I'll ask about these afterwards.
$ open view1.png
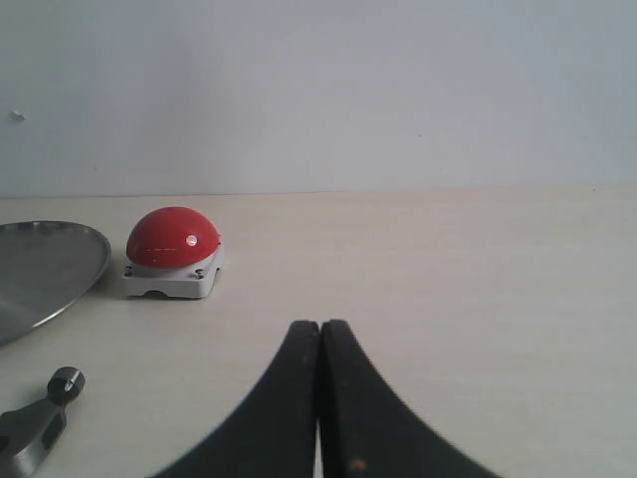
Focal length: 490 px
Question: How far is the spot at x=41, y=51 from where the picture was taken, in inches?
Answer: ~24.1 in

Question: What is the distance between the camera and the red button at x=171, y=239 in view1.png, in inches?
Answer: ~18.6 in

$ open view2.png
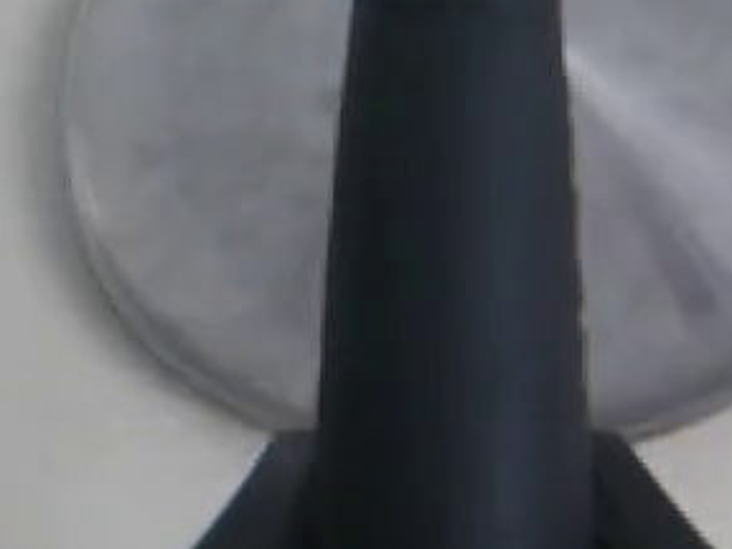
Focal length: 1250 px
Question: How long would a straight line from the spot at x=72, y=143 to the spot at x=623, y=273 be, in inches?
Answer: ~6.5 in

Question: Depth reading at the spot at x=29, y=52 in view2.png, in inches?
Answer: ~15.6 in

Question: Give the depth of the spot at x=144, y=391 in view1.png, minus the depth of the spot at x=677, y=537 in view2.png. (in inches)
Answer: 11.5 in

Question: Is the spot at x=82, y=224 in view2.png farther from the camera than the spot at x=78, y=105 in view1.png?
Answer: nope

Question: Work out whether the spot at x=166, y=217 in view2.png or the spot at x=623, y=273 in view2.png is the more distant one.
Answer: the spot at x=166, y=217 in view2.png

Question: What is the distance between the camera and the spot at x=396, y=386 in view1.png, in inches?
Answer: ~14.6 in

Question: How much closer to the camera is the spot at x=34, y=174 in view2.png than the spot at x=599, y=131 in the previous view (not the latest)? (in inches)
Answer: 10.1 in

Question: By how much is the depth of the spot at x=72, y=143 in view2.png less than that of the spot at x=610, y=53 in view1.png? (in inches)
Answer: 8.6 in

